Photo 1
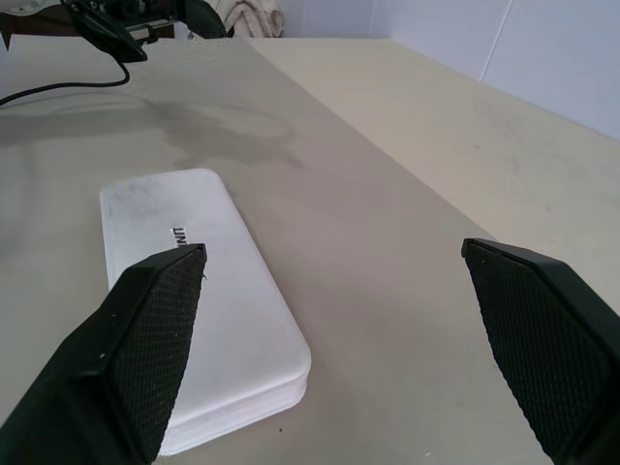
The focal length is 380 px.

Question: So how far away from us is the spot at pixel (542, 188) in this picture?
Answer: Around 0.404 metres.

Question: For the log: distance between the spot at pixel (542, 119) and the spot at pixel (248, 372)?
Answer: Around 0.599 metres.

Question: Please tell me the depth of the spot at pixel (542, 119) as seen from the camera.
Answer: Around 0.570 metres.

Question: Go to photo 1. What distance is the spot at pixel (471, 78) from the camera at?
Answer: Around 0.700 metres.

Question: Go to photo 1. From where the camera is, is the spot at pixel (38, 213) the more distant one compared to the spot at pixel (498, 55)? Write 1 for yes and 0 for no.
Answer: 0

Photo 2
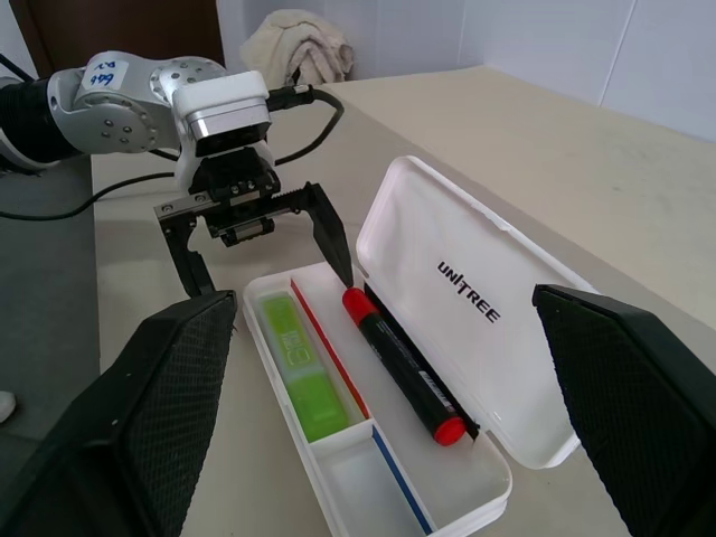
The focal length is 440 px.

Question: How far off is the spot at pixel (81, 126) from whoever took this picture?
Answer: Around 0.294 metres.

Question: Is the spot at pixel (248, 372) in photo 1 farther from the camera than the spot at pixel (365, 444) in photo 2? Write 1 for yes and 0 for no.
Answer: 0

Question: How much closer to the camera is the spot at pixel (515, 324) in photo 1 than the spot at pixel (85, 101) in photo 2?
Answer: 0.205 metres.

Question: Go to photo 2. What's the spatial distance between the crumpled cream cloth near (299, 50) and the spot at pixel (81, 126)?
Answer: Around 1.001 metres.

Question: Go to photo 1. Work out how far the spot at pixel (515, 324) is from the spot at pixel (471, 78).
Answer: Around 0.739 metres.

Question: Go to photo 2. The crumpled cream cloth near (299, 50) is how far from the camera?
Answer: Around 1.171 metres.

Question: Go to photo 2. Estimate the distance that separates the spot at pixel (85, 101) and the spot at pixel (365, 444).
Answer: Around 0.274 metres.

